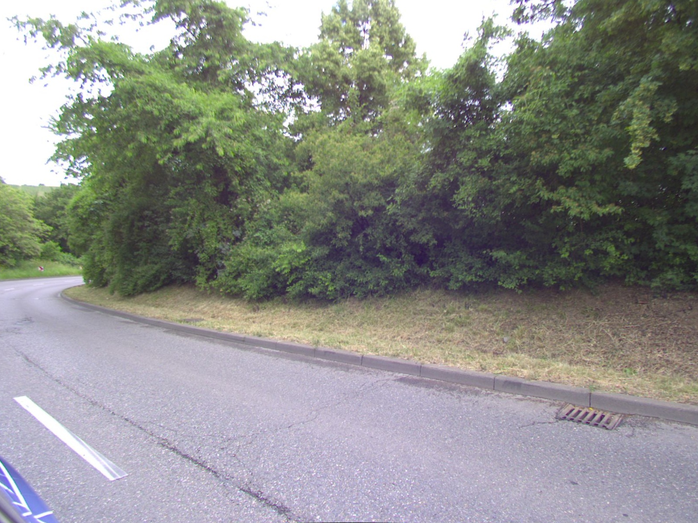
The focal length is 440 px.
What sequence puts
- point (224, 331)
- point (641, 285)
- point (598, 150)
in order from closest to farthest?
point (598, 150) → point (641, 285) → point (224, 331)

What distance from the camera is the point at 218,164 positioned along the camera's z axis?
520 inches

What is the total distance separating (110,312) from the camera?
14.4 meters

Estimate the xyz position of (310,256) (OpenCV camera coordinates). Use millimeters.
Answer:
(-939, -117, 10723)

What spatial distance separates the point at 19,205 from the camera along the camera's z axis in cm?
5040

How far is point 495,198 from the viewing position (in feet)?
23.0

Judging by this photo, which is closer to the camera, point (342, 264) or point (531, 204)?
point (531, 204)

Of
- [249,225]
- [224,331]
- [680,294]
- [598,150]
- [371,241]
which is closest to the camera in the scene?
[598,150]

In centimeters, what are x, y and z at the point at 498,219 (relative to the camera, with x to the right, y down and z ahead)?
(254, -69, 736)

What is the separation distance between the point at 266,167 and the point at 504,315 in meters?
9.47

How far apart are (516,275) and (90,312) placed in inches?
564

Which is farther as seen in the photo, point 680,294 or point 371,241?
point 371,241

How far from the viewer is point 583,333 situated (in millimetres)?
6220

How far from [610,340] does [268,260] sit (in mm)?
8203

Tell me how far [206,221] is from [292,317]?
5.20 metres

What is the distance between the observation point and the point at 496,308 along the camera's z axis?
24.5ft

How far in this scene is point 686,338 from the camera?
5484mm

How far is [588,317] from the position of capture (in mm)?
6429

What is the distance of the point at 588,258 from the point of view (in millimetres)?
7368

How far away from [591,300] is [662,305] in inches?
35.9

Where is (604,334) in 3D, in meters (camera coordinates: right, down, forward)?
(3.55, 0.98, 6.03)

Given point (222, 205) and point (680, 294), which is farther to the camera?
point (222, 205)

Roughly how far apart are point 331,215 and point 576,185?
5678 mm
